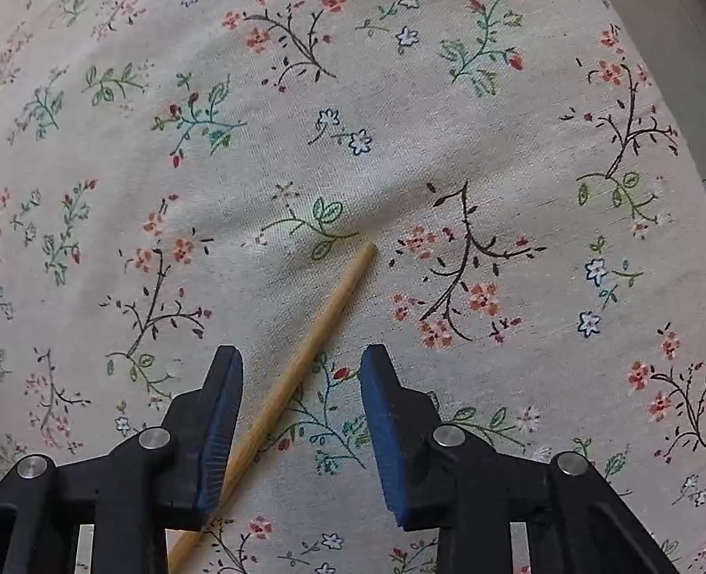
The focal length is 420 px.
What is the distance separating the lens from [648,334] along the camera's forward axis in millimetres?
127

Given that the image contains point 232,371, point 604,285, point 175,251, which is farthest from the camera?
point 175,251

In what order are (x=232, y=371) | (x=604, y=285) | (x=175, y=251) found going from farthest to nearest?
(x=175, y=251) > (x=604, y=285) > (x=232, y=371)

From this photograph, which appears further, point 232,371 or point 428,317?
point 428,317

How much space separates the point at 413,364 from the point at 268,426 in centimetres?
5.8

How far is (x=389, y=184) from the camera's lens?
141mm

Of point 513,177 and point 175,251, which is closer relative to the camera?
point 513,177

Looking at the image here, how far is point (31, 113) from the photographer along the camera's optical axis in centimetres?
16.9

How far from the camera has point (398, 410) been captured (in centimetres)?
9.3

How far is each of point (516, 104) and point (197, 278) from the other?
0.447 feet

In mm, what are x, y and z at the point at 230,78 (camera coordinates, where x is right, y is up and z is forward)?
(-49, 85, 150)

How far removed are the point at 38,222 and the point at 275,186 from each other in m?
0.133

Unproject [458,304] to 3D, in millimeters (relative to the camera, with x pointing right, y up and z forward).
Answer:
(36, -6, 139)

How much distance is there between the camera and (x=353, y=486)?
0.146m

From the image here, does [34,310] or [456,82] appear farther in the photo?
[34,310]

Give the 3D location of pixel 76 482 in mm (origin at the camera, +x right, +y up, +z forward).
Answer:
(-54, -42, 65)

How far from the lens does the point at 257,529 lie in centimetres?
15.2

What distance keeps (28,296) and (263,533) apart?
16.4 centimetres

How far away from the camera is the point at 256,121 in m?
0.148

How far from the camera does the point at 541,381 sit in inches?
5.31

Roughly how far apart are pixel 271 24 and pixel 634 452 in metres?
0.226

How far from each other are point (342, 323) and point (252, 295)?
35 millimetres

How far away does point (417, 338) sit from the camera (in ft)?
0.464
